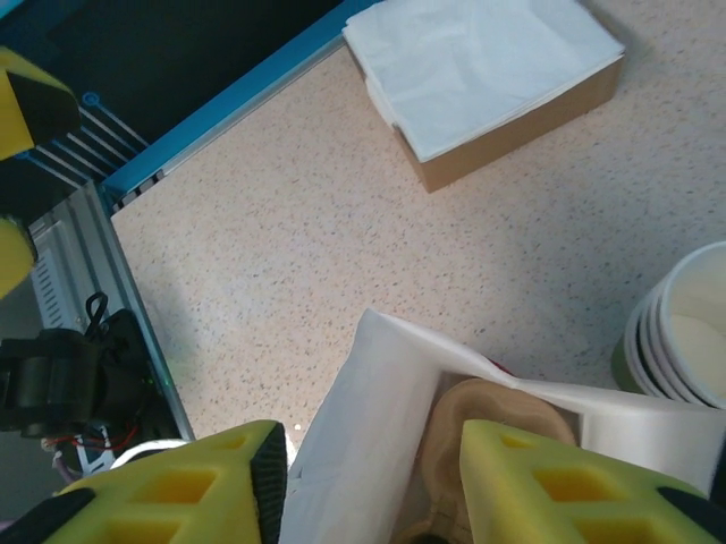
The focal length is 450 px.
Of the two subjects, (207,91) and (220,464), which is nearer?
(220,464)

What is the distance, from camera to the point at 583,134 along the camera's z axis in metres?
0.437

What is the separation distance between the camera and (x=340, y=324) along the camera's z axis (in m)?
0.445

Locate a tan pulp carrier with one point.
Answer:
[446,445]

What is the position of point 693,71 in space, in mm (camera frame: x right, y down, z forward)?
(319, -199, 427)

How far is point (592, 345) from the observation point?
376mm

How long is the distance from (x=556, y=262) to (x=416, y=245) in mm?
132

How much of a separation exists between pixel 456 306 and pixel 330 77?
13.11 inches

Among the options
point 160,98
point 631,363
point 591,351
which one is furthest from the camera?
point 160,98

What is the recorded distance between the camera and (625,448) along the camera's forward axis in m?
0.128

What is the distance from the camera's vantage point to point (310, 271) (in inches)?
18.63

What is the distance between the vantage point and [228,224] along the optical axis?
1.716ft

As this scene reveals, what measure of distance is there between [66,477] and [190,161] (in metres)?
0.390

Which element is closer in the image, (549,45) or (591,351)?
(591,351)

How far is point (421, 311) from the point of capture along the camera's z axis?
0.426 meters

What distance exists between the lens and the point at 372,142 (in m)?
0.503

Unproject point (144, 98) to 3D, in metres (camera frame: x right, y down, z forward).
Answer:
(-0.282, -0.229, 0.565)

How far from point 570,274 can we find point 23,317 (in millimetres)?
654
